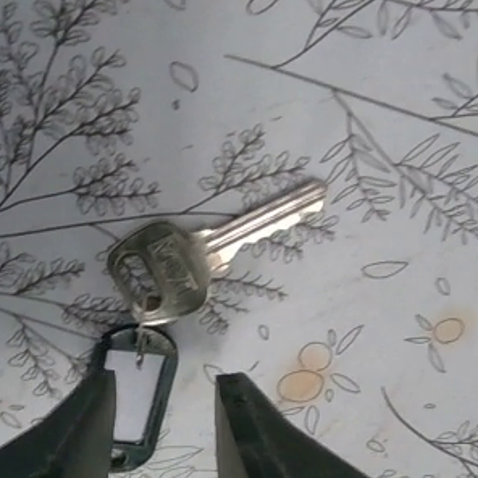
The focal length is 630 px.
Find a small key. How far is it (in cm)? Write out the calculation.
Location: (163, 265)
Endpoints: (121, 292), (325, 190)
Size in pixels = sqrt((325 - 121)^2 + (292 - 190)^2) = 228 px
Real size ≈ 5.3 cm
Distance from the camera = focal length * real size / size in pixels = 630 * 5.3 / 228 = 14.6 cm
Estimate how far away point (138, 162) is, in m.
0.135
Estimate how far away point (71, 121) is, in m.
0.129
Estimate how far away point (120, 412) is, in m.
0.164
